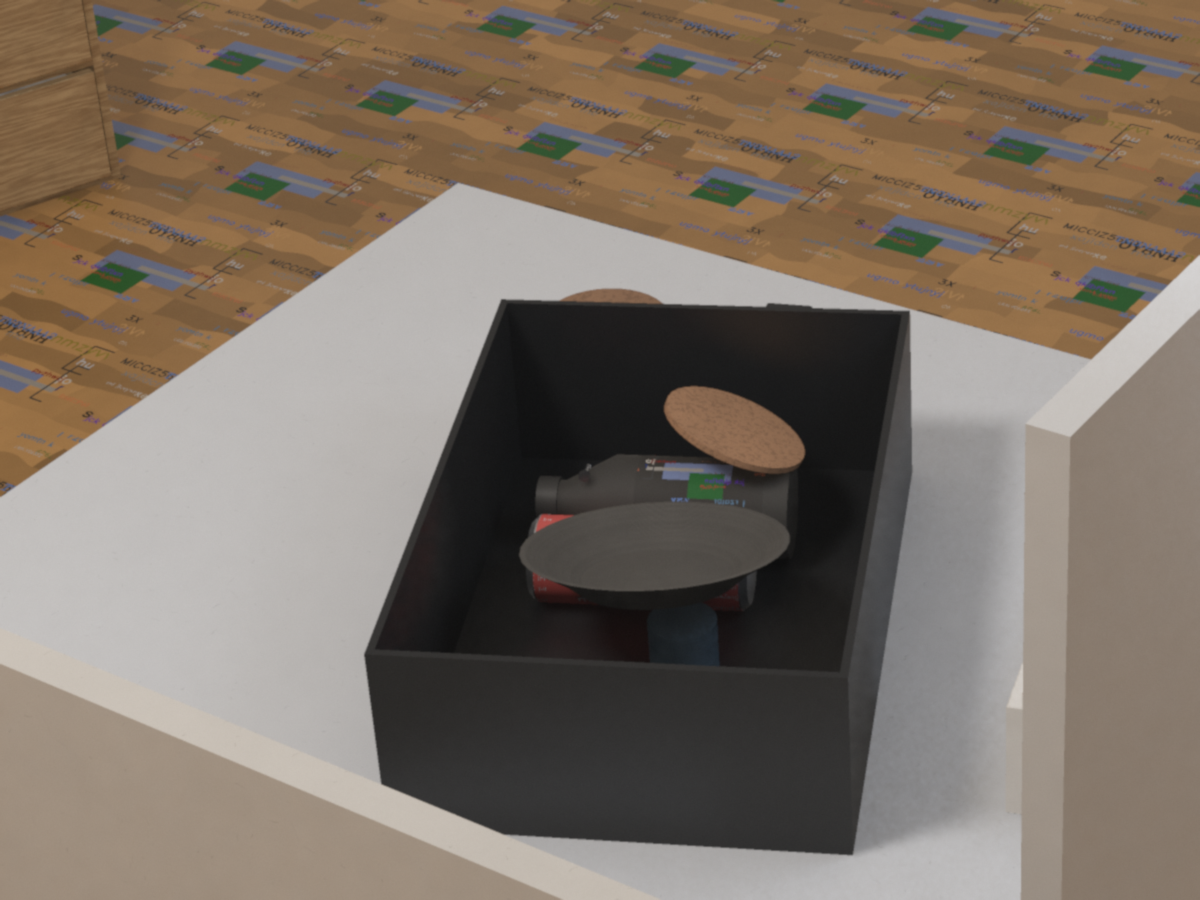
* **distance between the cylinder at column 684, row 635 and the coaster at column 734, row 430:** 16cm.
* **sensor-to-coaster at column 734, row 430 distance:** 190cm.
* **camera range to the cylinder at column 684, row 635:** 180cm.
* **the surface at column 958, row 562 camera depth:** 191cm.
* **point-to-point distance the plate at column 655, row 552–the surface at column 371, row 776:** 22cm.
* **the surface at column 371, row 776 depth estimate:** 177cm.
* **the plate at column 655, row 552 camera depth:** 184cm.
